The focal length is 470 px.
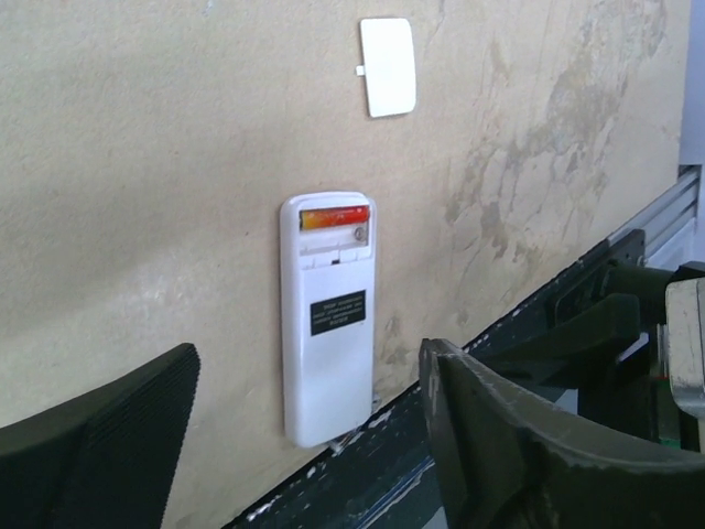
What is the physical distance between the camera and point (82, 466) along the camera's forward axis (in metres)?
0.069

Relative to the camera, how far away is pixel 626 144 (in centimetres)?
48.5

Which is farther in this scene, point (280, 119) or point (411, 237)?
point (411, 237)

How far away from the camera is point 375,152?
0.266 meters

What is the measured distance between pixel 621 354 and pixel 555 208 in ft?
0.701

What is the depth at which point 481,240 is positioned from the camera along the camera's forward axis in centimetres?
34.8

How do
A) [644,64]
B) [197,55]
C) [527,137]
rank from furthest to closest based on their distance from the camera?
1. [644,64]
2. [527,137]
3. [197,55]

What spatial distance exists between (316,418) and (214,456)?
5.4 centimetres

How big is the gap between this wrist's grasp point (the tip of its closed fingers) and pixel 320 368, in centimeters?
9.9

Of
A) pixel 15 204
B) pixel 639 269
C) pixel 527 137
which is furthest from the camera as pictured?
pixel 639 269

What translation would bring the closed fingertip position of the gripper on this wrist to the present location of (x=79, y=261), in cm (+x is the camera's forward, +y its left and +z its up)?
(2.9, 9.2, 2.7)

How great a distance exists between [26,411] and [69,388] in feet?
0.052

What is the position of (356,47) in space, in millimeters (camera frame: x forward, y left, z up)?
(245, -2, 112)

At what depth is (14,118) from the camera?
15.6 cm

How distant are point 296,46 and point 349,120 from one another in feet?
0.150

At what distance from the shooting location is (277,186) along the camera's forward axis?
22.8 centimetres

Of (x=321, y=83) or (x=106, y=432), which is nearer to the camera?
(x=106, y=432)

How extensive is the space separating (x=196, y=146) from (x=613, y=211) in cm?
44.7

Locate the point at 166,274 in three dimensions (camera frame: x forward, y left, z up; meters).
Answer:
(0.200, 0.079, -0.004)

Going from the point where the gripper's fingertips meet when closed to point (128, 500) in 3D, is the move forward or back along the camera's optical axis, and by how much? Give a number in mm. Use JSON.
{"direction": "back", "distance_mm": 65}

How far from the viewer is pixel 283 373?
241 mm

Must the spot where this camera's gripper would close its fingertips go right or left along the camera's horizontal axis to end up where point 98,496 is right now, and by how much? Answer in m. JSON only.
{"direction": "left", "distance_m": 0.028}

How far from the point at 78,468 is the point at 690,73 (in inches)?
29.61

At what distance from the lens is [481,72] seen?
0.315 m

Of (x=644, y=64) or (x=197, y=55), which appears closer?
(x=197, y=55)

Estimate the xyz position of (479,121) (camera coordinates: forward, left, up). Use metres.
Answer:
(0.322, -0.086, 0.096)

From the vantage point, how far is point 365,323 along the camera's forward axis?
0.258 m
